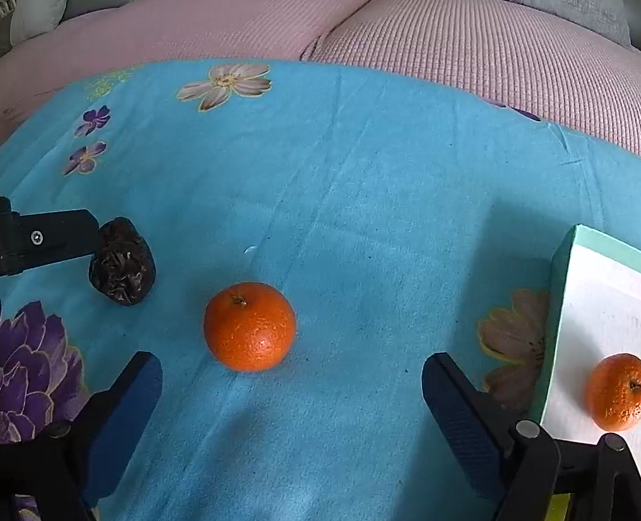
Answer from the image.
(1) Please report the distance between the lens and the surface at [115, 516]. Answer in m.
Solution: 0.106 metres
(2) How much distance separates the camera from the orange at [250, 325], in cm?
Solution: 13.1 centimetres
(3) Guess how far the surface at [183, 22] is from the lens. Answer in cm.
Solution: 43.0 centimetres
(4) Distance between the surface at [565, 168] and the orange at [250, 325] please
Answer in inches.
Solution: 9.4 inches
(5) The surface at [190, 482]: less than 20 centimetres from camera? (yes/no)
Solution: Yes
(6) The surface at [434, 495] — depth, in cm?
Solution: 11.3 centimetres
